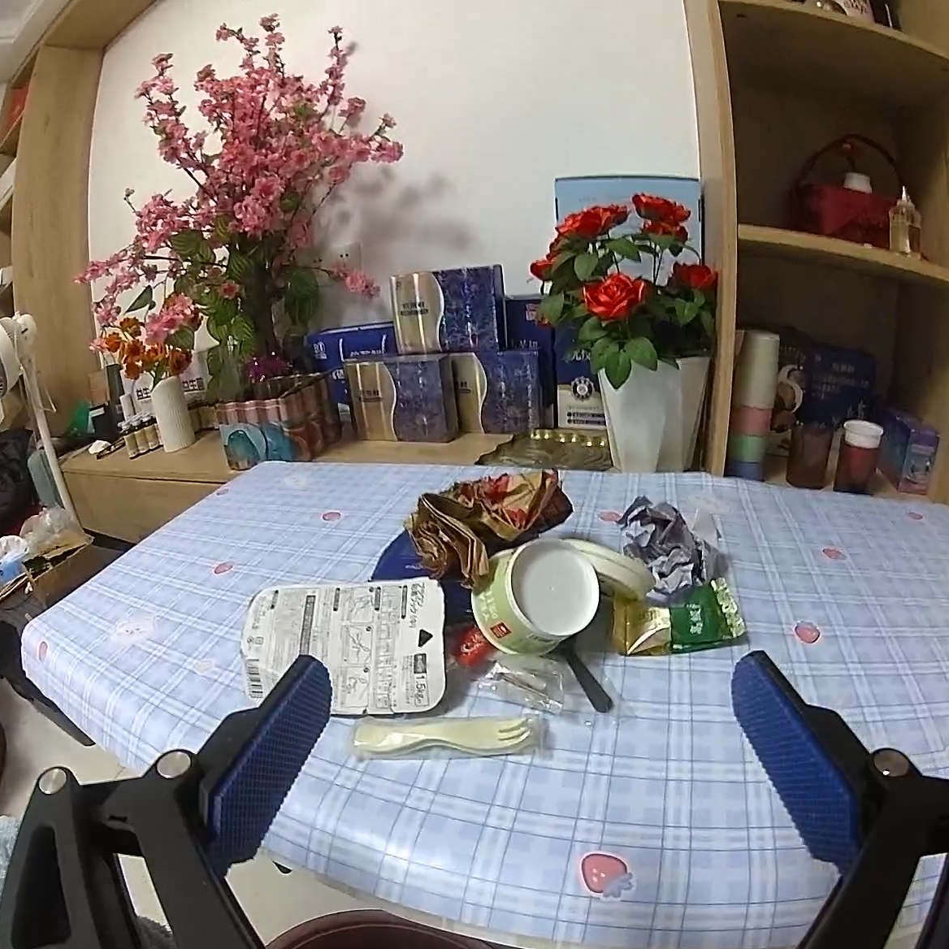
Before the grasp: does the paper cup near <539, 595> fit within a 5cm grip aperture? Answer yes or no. No.
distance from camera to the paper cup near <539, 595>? 13.7in.
